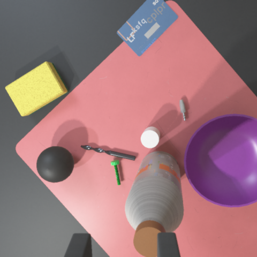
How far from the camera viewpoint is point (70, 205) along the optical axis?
49.3 cm

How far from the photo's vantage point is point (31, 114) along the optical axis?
478mm

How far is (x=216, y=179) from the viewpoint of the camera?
438 mm

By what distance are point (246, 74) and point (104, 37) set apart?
0.762ft

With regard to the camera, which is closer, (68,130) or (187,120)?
(187,120)

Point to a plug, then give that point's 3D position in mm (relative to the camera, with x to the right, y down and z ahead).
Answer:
(182,108), at (87, -32, 428)

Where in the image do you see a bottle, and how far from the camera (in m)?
(154, 201), 0.282 m

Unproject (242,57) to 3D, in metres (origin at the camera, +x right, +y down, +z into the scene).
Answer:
(0.176, -0.109, 0.411)

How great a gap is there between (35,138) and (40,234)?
0.184 meters

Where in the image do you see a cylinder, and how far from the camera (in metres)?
(150, 137), 0.413 metres

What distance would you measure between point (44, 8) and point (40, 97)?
0.146 metres

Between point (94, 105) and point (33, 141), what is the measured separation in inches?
5.11

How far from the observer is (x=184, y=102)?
1.406 feet

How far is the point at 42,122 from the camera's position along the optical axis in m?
0.477

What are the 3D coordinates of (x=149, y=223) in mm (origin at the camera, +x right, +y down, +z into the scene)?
(19, 88, 250)

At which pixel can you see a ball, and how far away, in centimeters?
(55,164), 42.3 centimeters

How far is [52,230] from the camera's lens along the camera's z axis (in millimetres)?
507

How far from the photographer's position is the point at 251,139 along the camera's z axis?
419 millimetres

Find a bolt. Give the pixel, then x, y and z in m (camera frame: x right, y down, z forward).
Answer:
[115, 166], at (-0.021, 0.065, 0.459)

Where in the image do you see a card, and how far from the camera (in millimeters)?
[147,25], 425 millimeters

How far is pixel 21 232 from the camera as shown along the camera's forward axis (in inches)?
20.36
